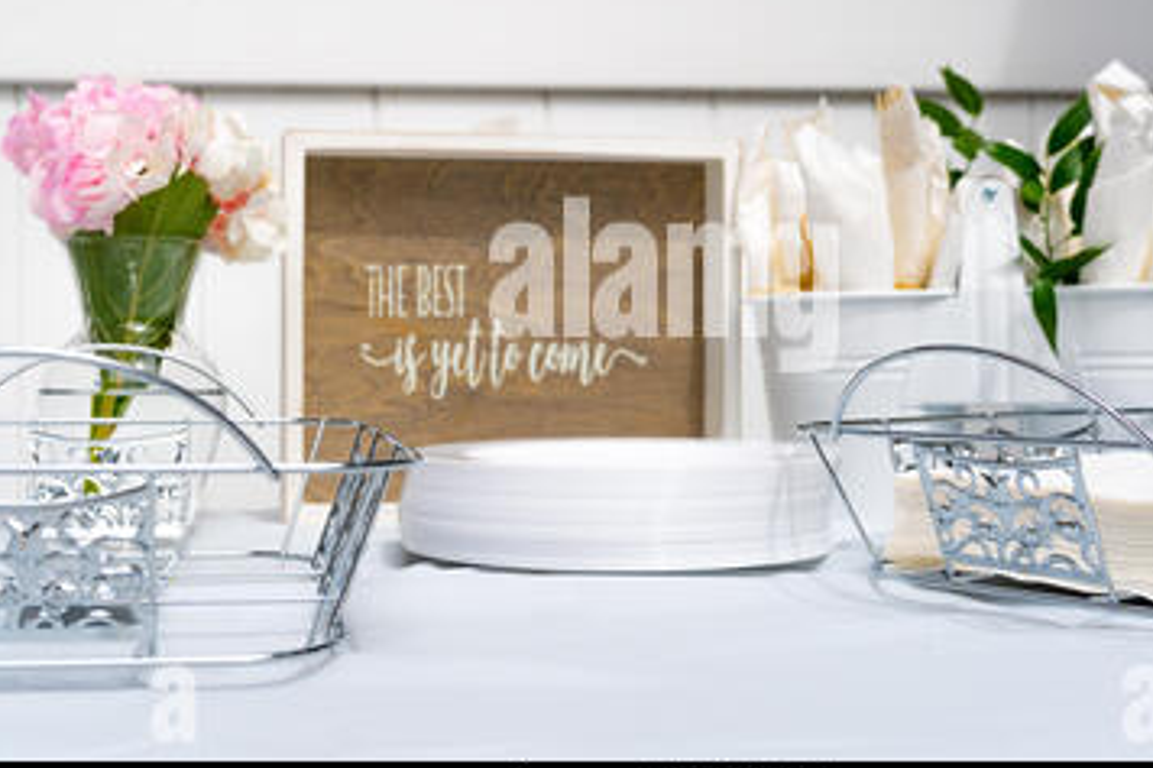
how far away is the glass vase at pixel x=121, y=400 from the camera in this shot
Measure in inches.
51.9 in
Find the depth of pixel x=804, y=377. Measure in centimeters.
134.5 cm
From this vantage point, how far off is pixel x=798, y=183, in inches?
54.2 in
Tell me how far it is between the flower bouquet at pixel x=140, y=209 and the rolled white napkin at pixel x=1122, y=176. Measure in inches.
25.0 in
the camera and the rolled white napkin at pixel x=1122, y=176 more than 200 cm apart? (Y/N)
N
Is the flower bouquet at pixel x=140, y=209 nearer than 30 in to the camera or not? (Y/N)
N
